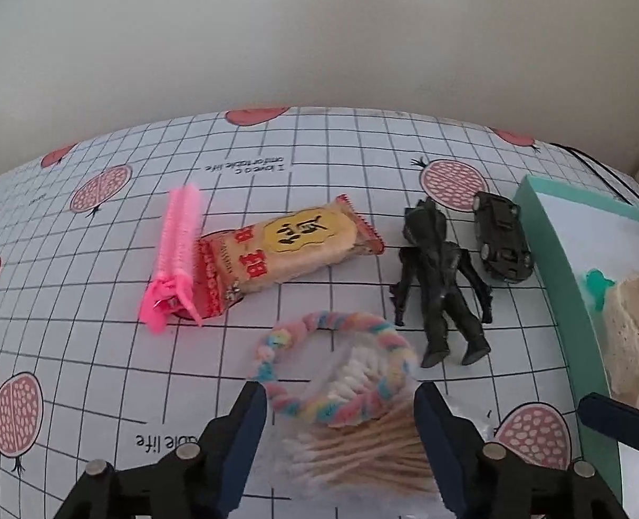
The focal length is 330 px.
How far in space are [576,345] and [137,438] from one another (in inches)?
10.08

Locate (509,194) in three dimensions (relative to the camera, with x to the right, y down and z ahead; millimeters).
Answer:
(165, -63, 246)

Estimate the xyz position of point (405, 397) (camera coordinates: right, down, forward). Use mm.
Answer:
(34, 54, 117)

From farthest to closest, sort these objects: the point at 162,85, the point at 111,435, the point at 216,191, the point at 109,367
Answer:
the point at 162,85 → the point at 216,191 → the point at 109,367 → the point at 111,435

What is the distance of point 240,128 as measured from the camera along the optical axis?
302 millimetres

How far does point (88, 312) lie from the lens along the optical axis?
177 millimetres

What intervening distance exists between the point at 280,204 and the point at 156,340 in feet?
0.410

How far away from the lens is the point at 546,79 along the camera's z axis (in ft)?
1.045

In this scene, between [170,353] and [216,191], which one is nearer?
[170,353]

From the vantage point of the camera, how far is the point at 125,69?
0.332m

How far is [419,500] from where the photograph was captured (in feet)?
0.299

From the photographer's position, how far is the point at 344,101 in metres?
0.397

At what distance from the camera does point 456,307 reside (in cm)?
15.6

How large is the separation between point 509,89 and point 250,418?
478mm

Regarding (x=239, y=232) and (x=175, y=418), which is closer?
(x=175, y=418)

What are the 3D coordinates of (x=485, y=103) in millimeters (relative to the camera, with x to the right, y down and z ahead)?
(223, -227, 370)

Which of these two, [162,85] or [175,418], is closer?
[175,418]

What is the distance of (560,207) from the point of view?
0.226 metres

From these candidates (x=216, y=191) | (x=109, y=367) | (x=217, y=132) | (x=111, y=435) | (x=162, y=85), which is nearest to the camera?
(x=111, y=435)

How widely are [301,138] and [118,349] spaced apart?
0.754 ft

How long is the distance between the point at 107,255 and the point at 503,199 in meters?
0.291

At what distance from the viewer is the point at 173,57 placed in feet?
1.094
